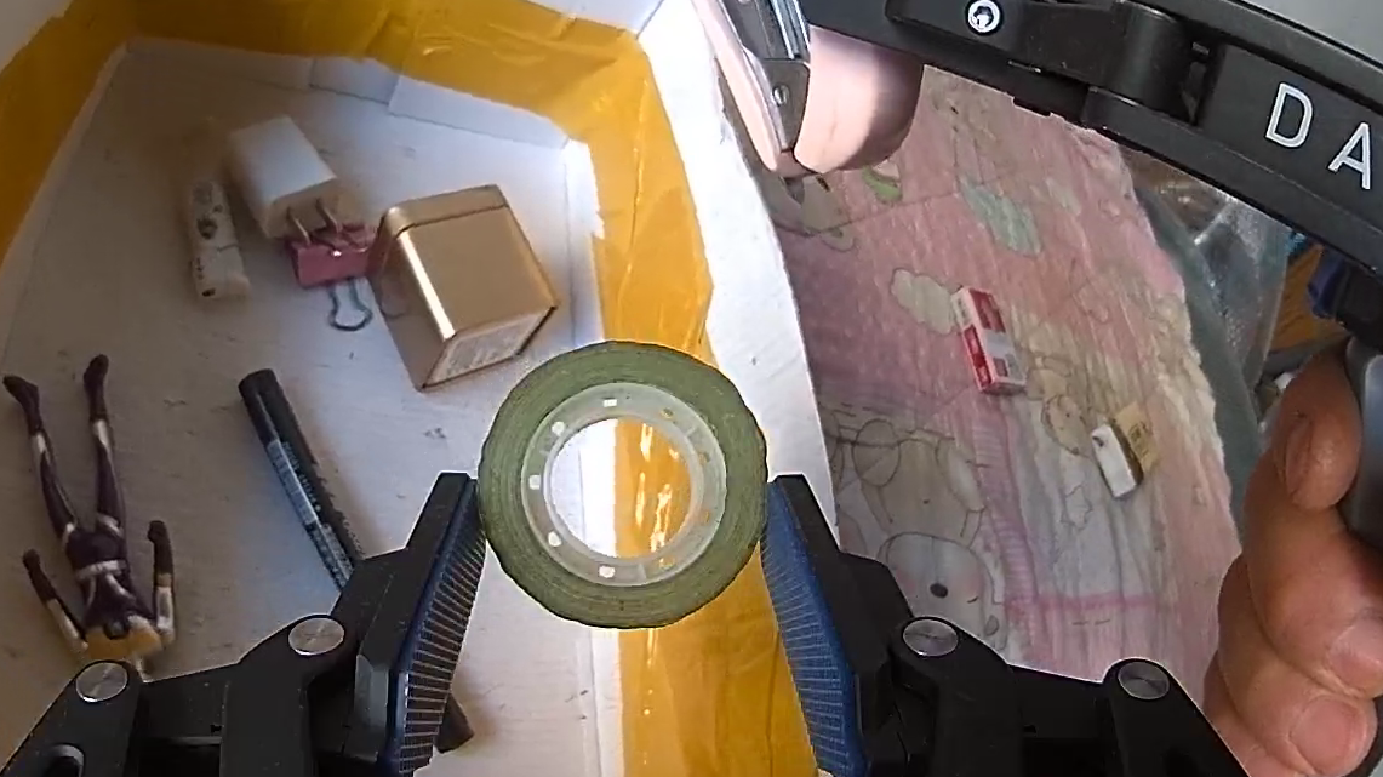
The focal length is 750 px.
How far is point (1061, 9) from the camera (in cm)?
7.6
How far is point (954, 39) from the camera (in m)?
0.098
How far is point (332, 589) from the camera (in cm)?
21.0
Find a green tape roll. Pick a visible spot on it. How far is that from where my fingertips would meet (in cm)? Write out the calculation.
Where the fingertips would meet: at (615, 493), depth ≈ 13.1 cm
Green tape roll: at (650, 384), depth ≈ 12.4 cm
Ahead = object depth − fingertip depth = 12.4 − 13.1 = -0.7 cm
Right of the fingertips ≈ 0.6 cm
Down from the fingertips ≈ -2.0 cm
Straight-line distance = √(ahead² + right² + down²) = √((-0.7)² + 0.6² + (-2.0)²) = 2.2 cm
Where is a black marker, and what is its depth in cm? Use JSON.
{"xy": [273, 417], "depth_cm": 21.7}
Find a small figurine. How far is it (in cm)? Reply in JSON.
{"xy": [112, 630], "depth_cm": 15.7}
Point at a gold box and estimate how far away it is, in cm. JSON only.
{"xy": [461, 286], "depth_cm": 23.5}
